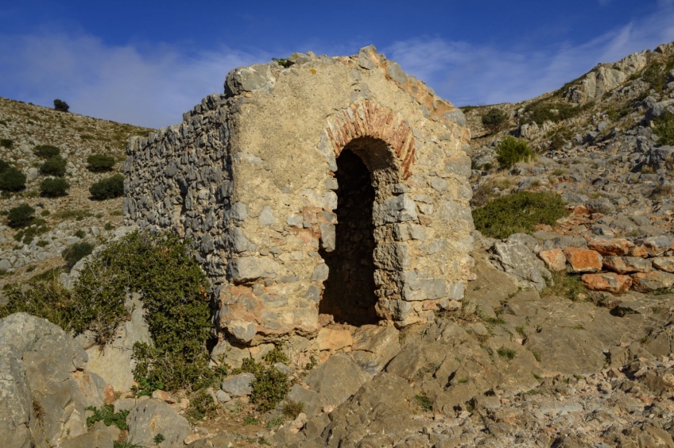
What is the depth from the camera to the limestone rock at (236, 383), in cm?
585.9
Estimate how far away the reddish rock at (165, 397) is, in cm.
571.7
